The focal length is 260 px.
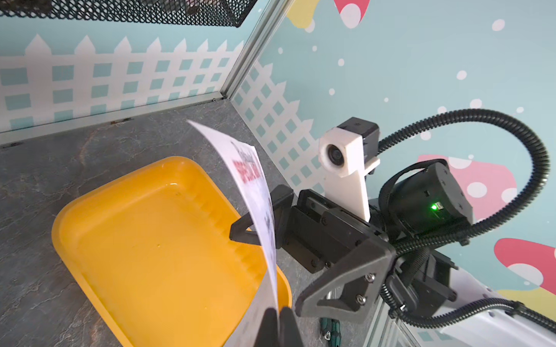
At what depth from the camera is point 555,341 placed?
0.263 metres

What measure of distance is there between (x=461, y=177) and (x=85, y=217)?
0.701 m

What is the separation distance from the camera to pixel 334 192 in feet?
0.835

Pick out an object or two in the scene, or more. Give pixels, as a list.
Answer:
- paper (254, 185)

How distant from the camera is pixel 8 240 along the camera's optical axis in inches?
13.77

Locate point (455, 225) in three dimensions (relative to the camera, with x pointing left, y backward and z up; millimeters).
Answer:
(-148, -216, -41)

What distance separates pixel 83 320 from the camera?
35.3 cm

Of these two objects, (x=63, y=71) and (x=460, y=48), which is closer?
(x=63, y=71)

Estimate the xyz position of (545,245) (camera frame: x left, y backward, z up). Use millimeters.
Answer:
(-514, -497, -130)

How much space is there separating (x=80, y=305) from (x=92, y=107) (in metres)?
0.344

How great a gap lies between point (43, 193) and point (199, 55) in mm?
397

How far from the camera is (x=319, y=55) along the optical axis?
620 mm

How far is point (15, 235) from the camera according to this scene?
35.5 cm

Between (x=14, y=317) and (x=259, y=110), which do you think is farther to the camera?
(x=259, y=110)

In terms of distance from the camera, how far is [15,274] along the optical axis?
1.106 ft

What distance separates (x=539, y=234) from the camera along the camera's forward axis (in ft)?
1.629

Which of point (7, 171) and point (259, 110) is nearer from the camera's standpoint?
point (7, 171)

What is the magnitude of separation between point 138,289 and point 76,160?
23.8 cm
